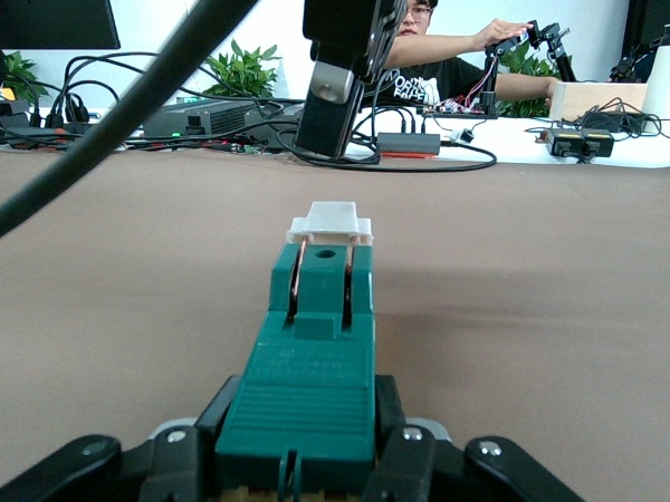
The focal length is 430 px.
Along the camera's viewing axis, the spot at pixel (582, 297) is 249 millimeters out.
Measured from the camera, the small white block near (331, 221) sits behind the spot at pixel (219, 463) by 96 millimeters.
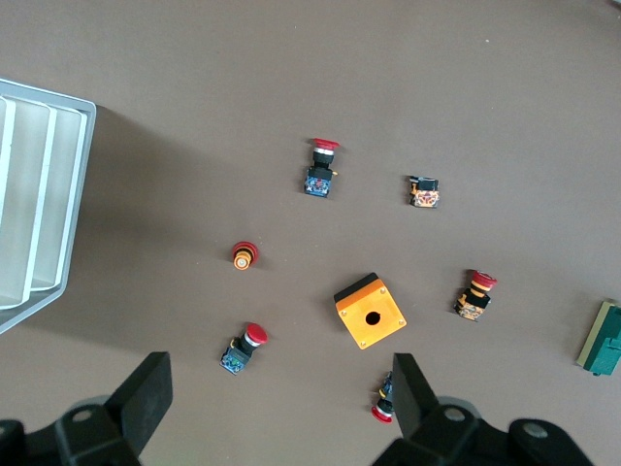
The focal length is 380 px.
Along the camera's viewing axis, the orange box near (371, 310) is 538 millimeters out.
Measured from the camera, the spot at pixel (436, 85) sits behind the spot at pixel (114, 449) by 450 millimeters.
